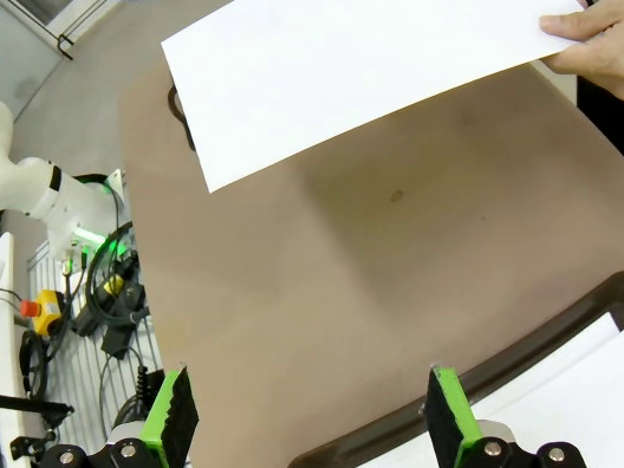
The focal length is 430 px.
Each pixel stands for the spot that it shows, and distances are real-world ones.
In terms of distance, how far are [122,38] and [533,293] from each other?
12.205 ft

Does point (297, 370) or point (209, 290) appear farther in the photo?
point (209, 290)

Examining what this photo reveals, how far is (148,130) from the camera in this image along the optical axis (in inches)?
28.29

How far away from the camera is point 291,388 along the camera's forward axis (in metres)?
0.43

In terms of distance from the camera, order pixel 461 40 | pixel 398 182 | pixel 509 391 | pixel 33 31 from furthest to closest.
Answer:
1. pixel 33 31
2. pixel 398 182
3. pixel 509 391
4. pixel 461 40

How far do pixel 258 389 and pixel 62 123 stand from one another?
3383mm

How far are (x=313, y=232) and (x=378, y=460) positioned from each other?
0.848 feet

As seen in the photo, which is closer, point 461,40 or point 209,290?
point 461,40

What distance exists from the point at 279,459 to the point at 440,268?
0.841 ft

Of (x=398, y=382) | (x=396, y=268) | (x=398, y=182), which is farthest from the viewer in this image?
(x=398, y=182)

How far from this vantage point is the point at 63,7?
3386 mm

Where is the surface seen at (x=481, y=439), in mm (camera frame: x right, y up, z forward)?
(42, -50, 91)

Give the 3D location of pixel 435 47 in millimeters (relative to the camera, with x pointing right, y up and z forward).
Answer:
(87, 132, 273)

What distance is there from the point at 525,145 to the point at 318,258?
0.864 ft

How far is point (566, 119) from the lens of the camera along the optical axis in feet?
1.35

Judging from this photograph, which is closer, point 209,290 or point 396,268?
point 396,268

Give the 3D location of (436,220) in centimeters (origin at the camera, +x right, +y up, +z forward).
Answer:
(13.0, 1.5, 43.2)

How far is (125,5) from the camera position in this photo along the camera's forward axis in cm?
346.8

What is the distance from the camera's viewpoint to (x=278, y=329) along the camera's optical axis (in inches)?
18.12

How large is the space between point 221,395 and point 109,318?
0.38 m

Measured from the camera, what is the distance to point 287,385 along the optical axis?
429 mm

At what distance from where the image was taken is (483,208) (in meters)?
0.41

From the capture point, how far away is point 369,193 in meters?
0.48
